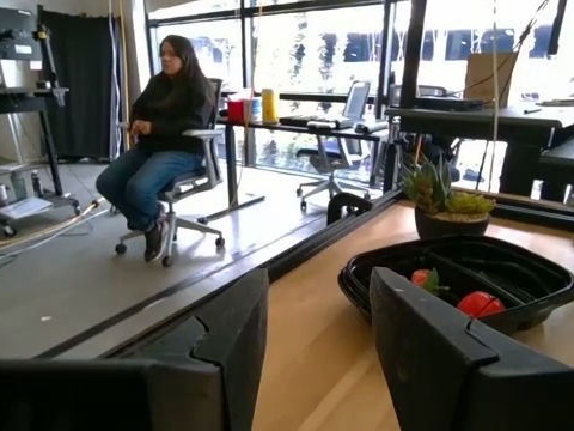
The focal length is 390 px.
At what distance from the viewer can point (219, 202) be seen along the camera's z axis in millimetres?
3270

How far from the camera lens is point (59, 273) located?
87.32 inches

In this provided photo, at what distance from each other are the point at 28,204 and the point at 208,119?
1.803m

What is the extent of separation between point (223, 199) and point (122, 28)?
6.153 feet

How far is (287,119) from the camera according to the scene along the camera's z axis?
8.133 feet

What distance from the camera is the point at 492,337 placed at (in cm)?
6.7

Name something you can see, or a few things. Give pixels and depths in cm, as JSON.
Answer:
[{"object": "chair", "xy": [196, 182], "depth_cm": 247.0}]

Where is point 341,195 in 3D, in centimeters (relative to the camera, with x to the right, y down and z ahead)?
(9.9, -3.6, 71.3)

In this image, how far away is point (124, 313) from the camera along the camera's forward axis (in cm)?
184.4

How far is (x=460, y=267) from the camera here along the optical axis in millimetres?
446

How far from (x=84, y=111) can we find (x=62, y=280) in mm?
2170

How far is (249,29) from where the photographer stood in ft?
11.779

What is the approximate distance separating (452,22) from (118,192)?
2603 millimetres

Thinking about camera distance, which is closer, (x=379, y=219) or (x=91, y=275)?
(x=379, y=219)

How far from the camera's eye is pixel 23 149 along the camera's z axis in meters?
3.699

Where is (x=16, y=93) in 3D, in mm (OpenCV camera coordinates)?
(-1862, -834, 2622)

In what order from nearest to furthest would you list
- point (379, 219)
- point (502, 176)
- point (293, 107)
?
point (379, 219), point (502, 176), point (293, 107)

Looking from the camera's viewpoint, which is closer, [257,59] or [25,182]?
[25,182]
